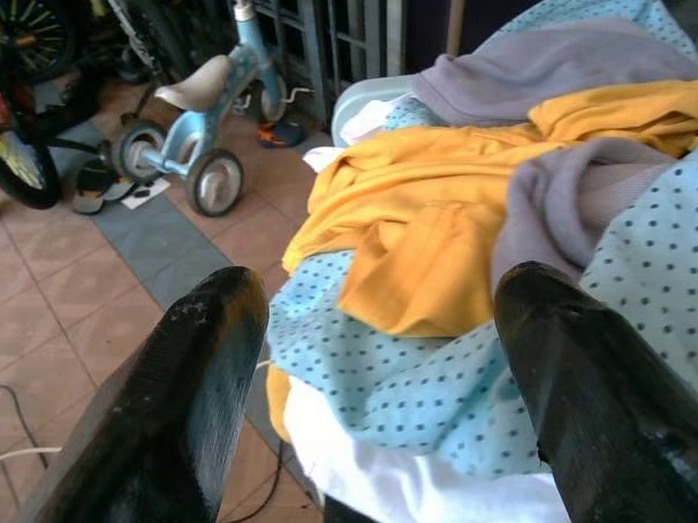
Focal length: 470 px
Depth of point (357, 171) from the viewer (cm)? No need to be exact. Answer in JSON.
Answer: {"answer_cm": 28}
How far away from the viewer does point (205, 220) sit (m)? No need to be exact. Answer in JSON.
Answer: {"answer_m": 1.13}
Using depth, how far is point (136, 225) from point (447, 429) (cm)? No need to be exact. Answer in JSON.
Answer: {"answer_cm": 116}
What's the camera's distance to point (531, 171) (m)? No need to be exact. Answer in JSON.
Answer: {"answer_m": 0.17}
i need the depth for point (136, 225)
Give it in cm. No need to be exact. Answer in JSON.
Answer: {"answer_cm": 114}
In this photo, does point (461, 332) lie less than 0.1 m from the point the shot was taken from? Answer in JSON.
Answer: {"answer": false}
